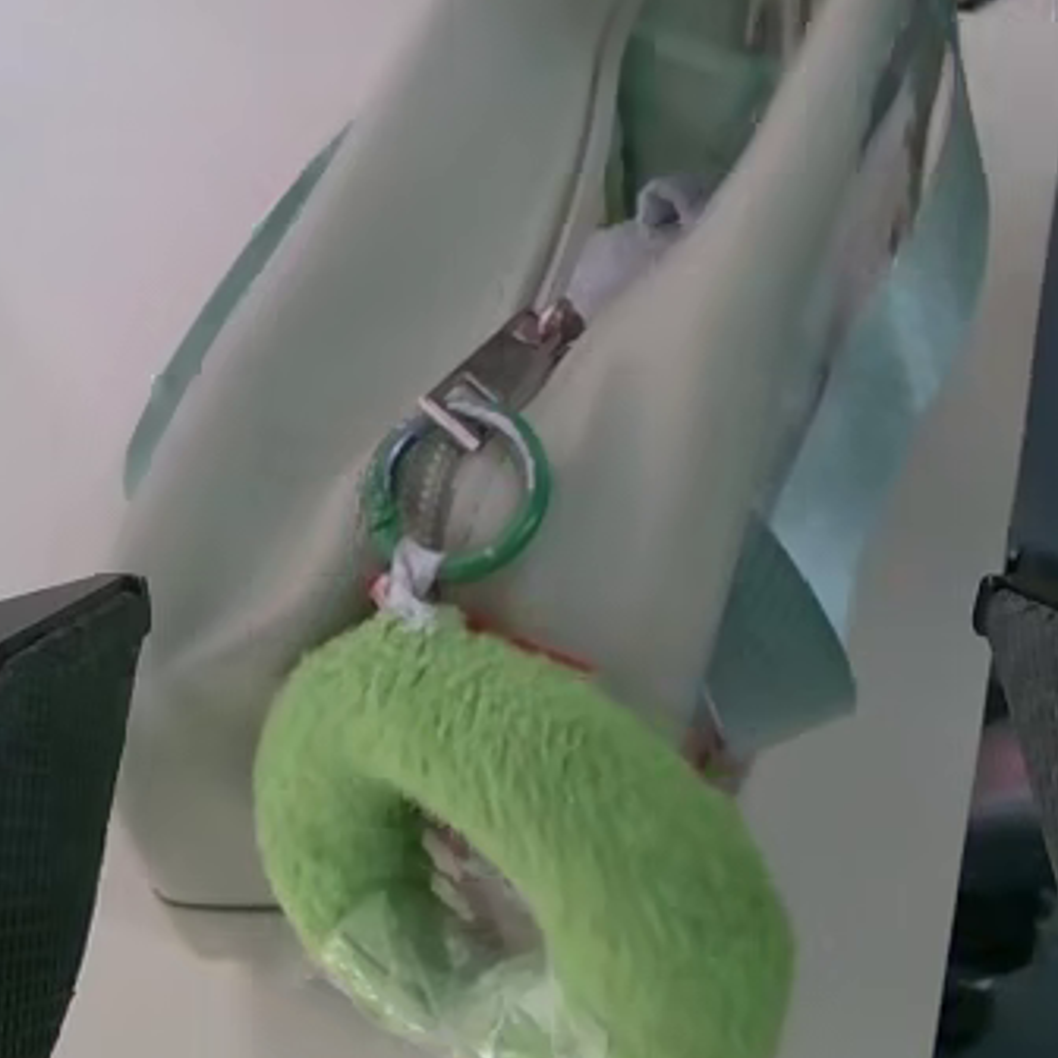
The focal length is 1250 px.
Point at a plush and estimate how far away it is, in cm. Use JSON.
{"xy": [401, 722], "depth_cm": 13.8}
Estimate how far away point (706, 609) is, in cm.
15.3
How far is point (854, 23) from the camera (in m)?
0.20
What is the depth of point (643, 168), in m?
0.22
